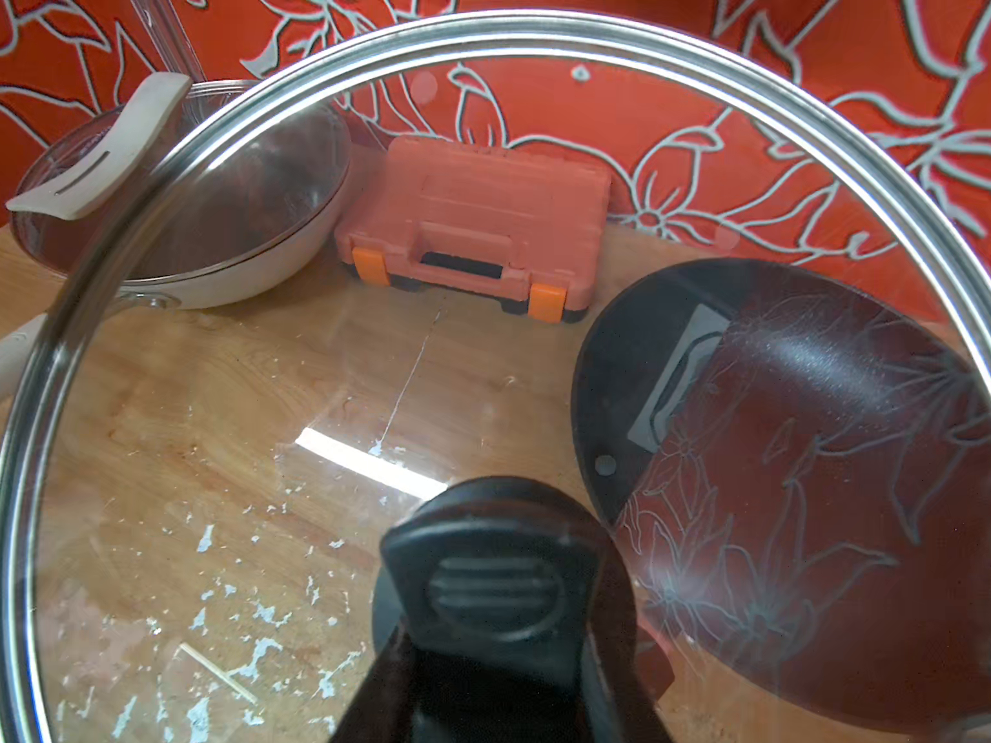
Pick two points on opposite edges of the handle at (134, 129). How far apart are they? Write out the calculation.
True size: about 16.8 cm
Endpoints: (41, 213), (189, 81)
Size in the image = sqrt((189 - 41)^2 + (213 - 81)^2) = 198 px
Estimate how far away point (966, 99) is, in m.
0.365
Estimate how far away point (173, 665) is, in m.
0.293
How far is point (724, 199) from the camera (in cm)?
49.1
